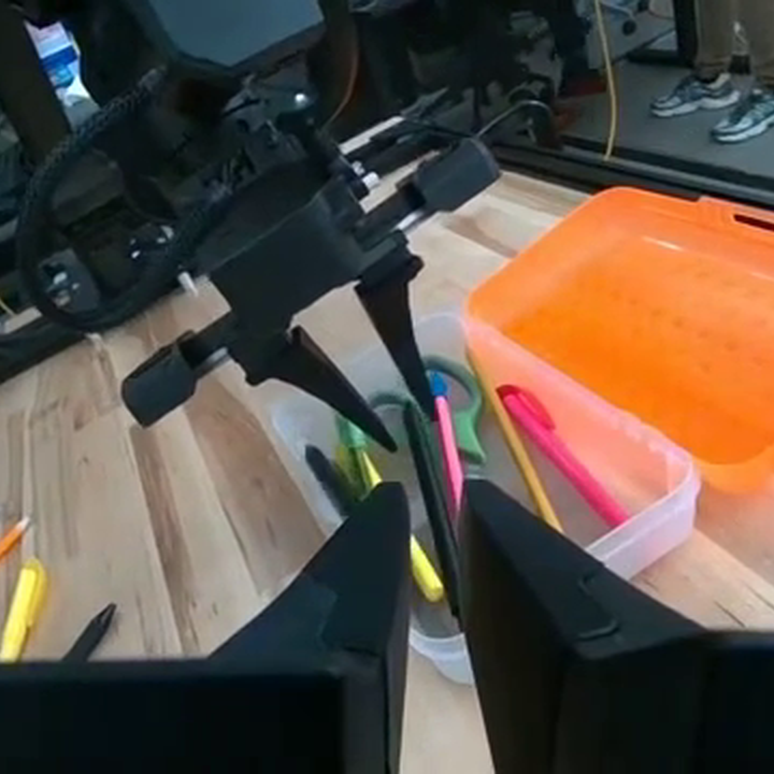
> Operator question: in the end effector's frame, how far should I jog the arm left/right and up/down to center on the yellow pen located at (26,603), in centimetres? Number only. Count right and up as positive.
-20, -20
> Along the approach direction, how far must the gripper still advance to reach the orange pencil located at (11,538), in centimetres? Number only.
30
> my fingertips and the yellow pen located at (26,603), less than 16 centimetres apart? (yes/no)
no
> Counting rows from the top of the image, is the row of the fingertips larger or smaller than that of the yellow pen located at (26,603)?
smaller
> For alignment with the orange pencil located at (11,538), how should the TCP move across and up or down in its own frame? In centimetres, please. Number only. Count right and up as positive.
-25, -20
